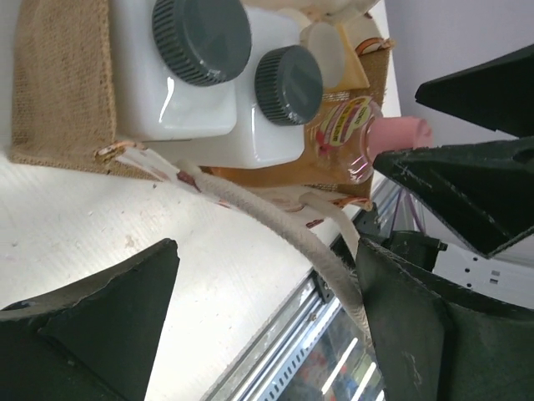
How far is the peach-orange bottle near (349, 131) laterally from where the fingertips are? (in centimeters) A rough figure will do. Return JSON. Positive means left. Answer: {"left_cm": -5}
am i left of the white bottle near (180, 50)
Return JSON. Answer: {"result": false}
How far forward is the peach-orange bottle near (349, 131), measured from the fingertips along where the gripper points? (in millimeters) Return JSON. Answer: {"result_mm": 91}
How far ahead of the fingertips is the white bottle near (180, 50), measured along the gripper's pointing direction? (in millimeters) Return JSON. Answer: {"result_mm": 25}
